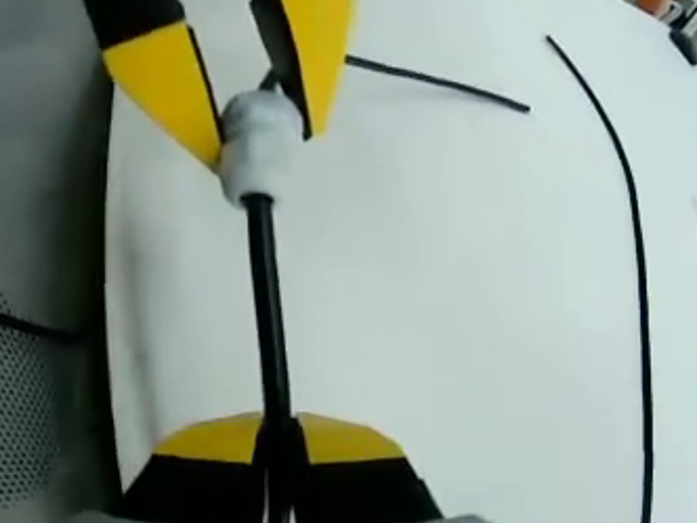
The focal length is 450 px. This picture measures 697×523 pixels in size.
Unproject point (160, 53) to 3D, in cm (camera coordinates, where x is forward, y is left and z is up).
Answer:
(9.0, 4.4, 4.9)

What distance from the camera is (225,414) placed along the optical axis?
0.575 feet

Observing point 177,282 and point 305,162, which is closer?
point 177,282

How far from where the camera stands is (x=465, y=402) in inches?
8.42

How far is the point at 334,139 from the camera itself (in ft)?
0.832

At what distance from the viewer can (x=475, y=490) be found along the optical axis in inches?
7.75

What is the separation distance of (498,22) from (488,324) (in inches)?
12.93

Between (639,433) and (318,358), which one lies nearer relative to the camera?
(318,358)

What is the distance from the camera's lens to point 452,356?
0.222 m

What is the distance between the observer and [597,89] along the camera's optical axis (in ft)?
1.343

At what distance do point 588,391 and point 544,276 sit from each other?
8.1 cm

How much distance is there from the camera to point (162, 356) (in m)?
0.176

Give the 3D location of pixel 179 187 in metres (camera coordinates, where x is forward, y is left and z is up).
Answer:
(0.209, 0.084, 0.036)

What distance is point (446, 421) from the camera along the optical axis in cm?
20.7

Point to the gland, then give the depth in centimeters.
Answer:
(261, 148), 10.6 centimeters

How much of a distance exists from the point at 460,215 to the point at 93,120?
22.6 cm

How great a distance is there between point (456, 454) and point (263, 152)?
0.173m

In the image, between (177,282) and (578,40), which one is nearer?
(177,282)

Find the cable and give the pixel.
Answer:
[267,303]
